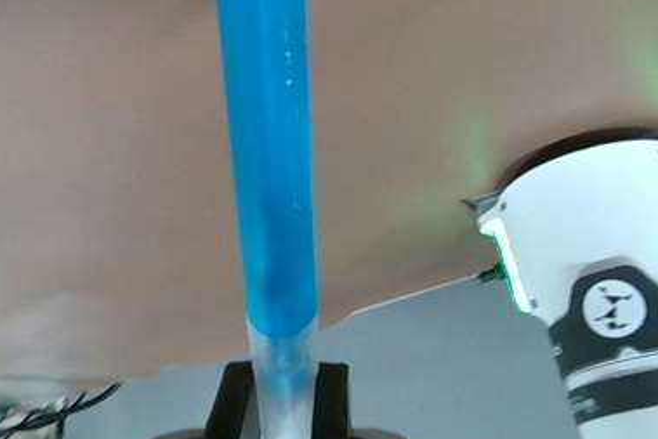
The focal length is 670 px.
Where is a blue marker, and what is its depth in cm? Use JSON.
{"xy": [261, 82], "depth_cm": 10.5}
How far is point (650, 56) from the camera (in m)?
0.393
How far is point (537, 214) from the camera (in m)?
0.487
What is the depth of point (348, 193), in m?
0.512
